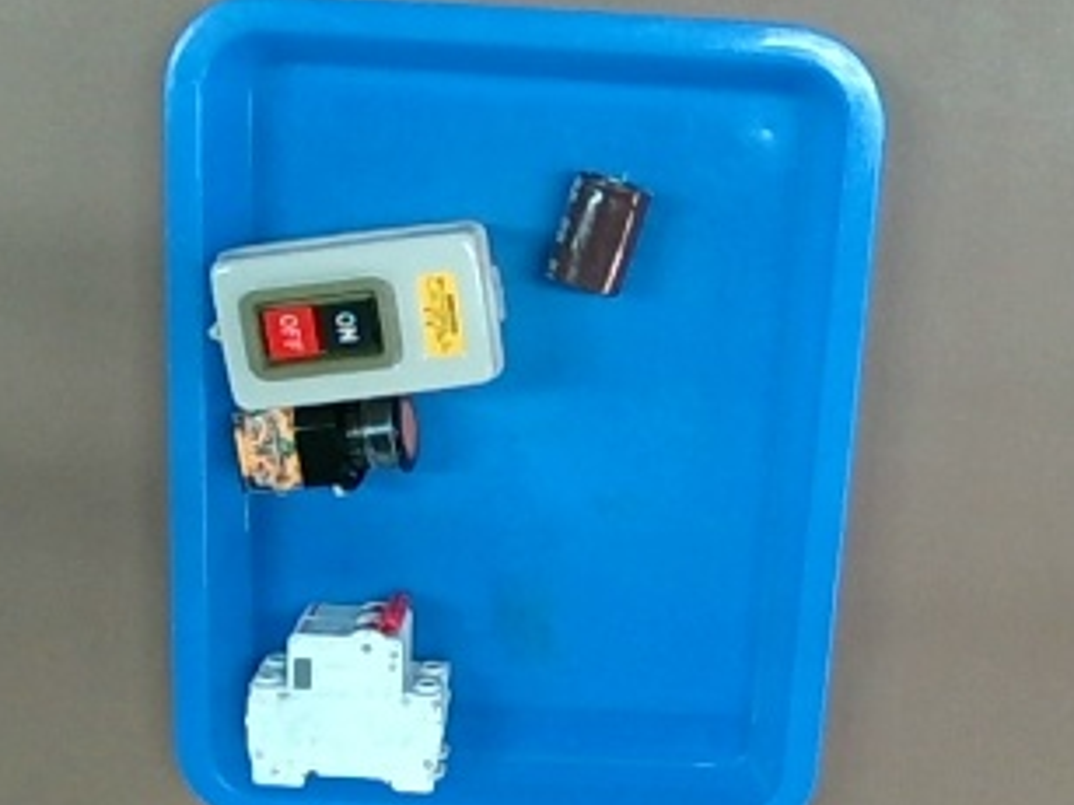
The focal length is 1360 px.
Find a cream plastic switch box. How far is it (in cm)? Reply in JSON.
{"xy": [390, 313], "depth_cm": 48.7}
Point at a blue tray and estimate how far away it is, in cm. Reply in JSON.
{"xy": [617, 526], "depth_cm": 56.4}
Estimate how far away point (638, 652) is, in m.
0.579
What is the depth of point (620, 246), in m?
0.514
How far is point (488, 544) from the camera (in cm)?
56.5
